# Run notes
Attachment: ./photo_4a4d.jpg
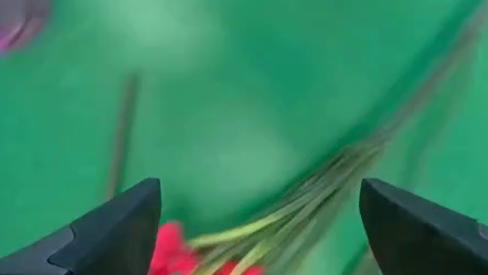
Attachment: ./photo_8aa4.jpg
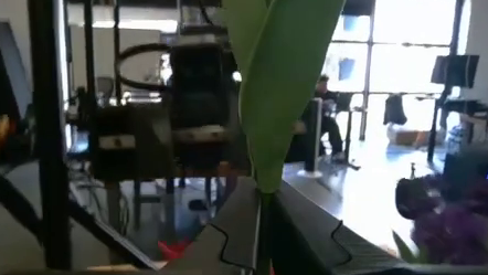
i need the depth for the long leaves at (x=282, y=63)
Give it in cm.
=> 8.4 cm
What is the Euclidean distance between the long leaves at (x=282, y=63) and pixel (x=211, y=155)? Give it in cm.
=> 20.7 cm
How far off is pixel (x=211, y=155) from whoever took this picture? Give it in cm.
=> 28.5 cm
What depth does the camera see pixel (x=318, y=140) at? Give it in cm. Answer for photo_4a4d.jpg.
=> 22.7 cm
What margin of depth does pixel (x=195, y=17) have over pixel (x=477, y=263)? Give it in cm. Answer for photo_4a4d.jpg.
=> 14.2 cm
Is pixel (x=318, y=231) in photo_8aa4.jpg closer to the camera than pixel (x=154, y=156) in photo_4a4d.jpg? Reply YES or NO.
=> YES
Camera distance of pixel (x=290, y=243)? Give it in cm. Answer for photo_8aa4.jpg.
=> 7.8 cm
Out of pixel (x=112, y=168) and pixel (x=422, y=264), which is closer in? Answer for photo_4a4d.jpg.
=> pixel (x=422, y=264)
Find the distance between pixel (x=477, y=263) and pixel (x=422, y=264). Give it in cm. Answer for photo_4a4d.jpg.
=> 1.6 cm
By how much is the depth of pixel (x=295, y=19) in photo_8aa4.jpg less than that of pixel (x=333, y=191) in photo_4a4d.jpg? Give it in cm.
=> 14.6 cm
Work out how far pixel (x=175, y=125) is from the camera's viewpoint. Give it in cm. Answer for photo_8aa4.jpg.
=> 28.4 cm
